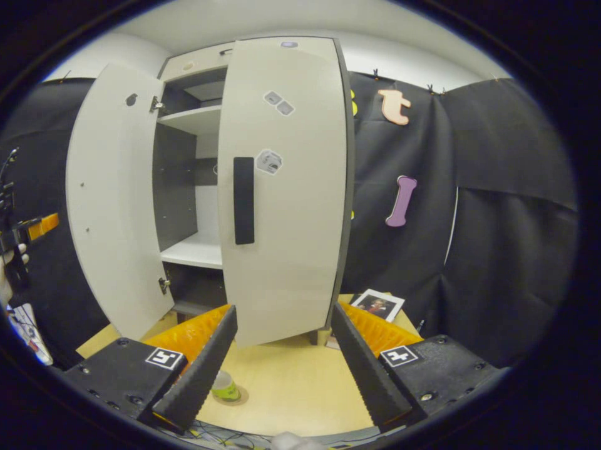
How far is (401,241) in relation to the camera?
1.00 metres

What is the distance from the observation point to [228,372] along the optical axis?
1.286 feet

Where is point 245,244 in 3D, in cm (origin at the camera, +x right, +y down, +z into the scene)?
(-9.4, 3.7, 33.4)

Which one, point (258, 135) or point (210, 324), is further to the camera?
point (258, 135)

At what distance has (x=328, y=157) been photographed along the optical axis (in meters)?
0.37

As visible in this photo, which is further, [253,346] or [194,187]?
[194,187]

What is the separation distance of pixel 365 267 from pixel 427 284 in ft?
1.60

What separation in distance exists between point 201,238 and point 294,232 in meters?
0.45

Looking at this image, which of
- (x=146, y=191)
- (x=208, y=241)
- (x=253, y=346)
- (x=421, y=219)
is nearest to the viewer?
(x=146, y=191)

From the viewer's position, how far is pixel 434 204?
3.071 feet

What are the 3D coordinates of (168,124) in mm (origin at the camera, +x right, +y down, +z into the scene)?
(-378, -345, 423)

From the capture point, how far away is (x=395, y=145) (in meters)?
0.89

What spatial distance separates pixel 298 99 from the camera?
315mm

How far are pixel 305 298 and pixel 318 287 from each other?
0.04 m

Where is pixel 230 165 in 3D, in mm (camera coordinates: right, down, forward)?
(-111, -110, 298)

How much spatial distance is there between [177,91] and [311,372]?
1.07 metres

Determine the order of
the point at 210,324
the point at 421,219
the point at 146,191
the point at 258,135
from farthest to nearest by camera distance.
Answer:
1. the point at 421,219
2. the point at 146,191
3. the point at 258,135
4. the point at 210,324

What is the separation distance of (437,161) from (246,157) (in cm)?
108.4

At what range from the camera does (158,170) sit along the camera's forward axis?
43.0 cm

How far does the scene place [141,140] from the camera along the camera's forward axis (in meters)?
0.33

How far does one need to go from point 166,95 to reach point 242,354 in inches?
36.63

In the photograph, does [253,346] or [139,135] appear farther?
[253,346]

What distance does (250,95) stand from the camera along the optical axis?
271 mm
